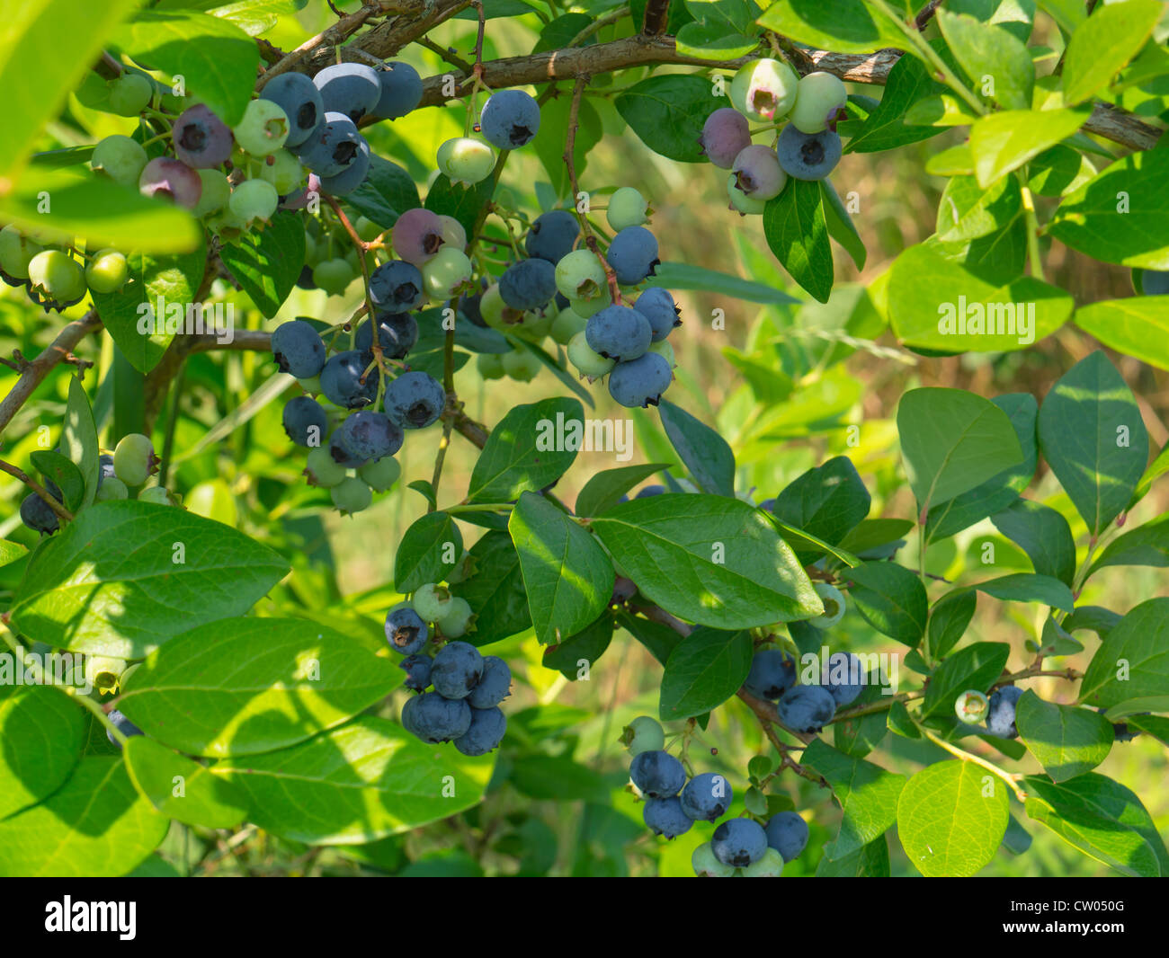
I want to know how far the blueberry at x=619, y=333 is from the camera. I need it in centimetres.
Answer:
33.3
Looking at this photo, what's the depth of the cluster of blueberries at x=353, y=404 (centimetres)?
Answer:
37.1
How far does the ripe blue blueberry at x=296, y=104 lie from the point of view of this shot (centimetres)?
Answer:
31.6
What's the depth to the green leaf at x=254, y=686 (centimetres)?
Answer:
29.8
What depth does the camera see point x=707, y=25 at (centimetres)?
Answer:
32.9
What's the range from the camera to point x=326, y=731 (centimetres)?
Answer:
29.7
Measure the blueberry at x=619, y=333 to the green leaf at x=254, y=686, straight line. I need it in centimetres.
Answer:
11.1
